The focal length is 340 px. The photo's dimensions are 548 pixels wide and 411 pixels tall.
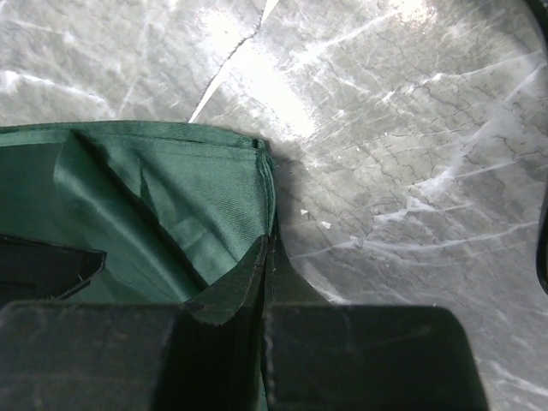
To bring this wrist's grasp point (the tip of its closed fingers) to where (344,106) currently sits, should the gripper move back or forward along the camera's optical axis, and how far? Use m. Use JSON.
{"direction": "back", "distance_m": 0.021}

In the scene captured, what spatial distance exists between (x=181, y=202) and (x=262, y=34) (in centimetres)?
9.2

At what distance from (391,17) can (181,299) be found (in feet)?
0.565

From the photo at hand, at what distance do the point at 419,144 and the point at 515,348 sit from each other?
9.0 cm

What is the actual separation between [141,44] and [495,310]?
192 mm

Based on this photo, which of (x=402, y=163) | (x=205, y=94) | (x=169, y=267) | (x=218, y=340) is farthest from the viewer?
(x=169, y=267)

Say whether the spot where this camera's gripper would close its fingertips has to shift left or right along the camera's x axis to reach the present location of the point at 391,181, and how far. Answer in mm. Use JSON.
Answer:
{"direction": "right", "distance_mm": 48}

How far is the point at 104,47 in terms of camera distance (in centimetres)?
16.8

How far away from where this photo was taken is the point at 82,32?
17.1cm

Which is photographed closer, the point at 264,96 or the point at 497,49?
the point at 497,49

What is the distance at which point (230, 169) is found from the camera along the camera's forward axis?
156mm

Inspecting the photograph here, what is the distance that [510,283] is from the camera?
12.4cm

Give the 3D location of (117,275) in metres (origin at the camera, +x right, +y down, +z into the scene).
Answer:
(-0.107, 0.047, 0.219)

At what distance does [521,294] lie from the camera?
12.4cm

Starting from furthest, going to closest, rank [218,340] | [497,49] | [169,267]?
1. [169,267]
2. [497,49]
3. [218,340]

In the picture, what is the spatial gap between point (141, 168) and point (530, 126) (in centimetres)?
17.3

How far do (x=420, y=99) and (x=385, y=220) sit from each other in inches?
1.89

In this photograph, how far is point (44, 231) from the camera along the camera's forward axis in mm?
236

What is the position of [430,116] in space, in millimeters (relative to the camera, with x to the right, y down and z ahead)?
(52, -31, 117)

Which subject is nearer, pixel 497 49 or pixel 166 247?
pixel 497 49

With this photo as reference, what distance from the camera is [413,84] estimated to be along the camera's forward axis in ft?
0.379

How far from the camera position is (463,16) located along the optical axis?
0.339 ft

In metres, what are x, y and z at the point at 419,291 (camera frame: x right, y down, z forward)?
(0.059, 0.037, 0.141)

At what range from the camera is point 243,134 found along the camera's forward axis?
15.1cm

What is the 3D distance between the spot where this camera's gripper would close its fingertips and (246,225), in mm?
18

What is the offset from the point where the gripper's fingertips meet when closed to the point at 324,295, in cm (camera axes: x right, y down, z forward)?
(2.6, 2.6, 1.4)

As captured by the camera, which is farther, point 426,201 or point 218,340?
point 426,201
